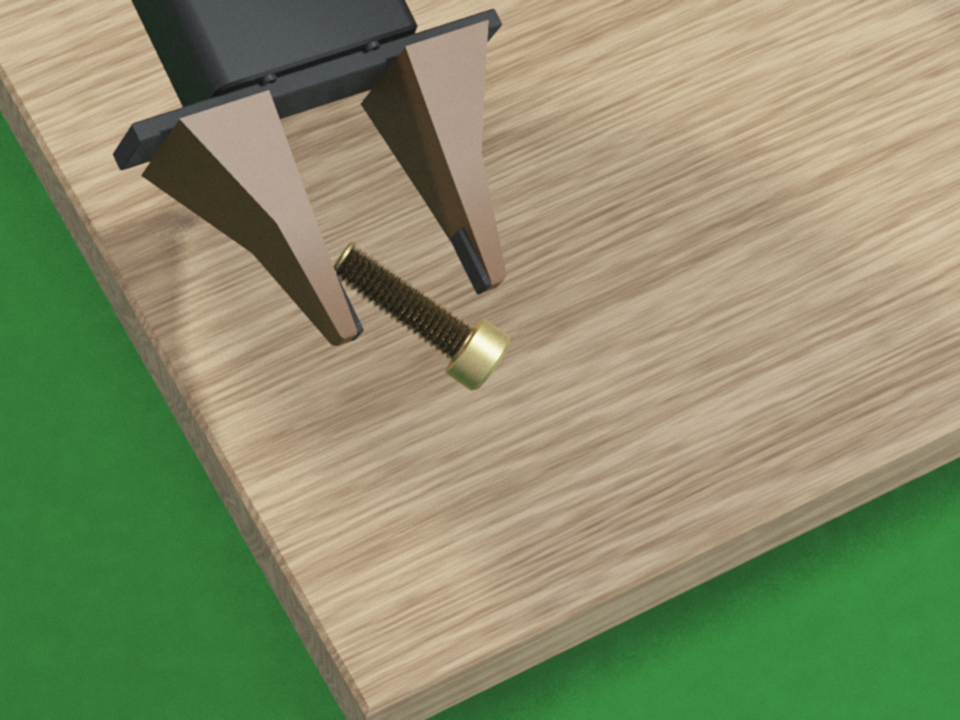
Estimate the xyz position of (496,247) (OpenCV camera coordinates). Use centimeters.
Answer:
(0.5, -3.2, 93.0)

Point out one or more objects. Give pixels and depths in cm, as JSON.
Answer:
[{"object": "bolt", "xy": [426, 318], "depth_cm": 91.7}]

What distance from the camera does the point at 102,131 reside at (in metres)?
1.09

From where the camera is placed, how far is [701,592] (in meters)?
1.94

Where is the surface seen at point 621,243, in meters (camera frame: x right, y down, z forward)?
(0.046, -0.038, 1.083)

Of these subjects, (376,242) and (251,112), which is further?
(376,242)

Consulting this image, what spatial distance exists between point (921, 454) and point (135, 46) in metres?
0.29

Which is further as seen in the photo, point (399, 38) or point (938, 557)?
point (938, 557)

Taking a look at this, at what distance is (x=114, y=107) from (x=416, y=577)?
0.20 meters

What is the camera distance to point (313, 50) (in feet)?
3.02

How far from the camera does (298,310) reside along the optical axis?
106.4 centimetres

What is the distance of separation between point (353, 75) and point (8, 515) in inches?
41.12

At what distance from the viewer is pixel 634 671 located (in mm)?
1908

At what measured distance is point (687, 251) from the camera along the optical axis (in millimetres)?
1083

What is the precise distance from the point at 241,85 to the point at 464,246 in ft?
0.25

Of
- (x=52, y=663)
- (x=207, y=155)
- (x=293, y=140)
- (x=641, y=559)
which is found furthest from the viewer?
(x=52, y=663)

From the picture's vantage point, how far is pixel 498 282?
0.93 metres

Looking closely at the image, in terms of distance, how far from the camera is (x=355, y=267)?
91.3 centimetres
